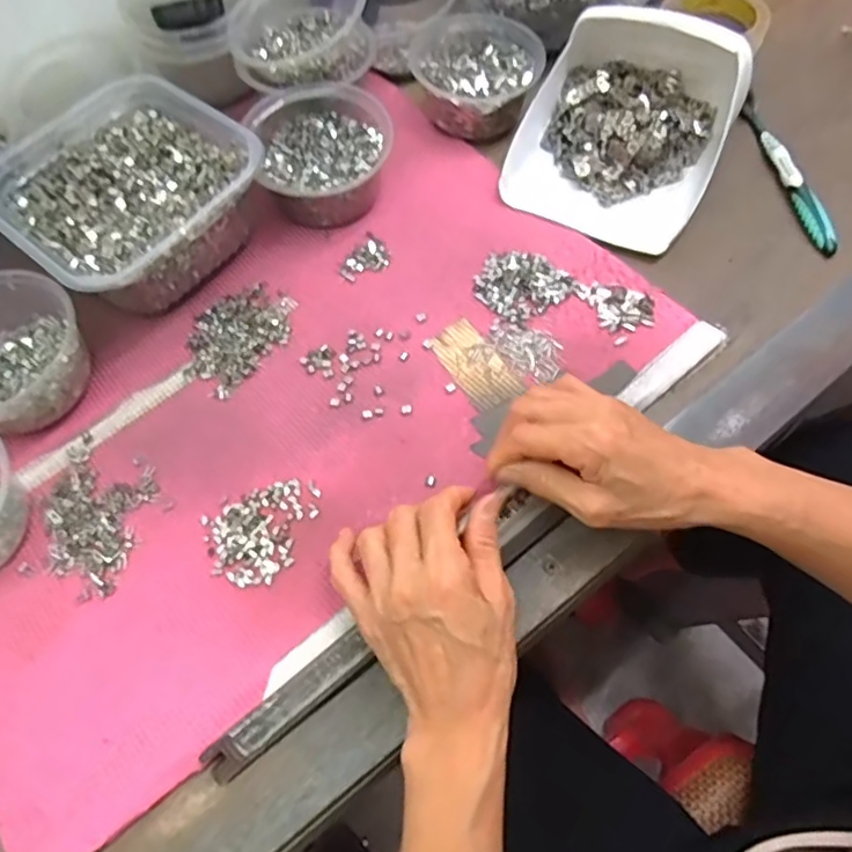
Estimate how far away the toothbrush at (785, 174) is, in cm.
52.8
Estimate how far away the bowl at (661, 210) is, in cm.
51.3
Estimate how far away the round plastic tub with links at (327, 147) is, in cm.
52.6
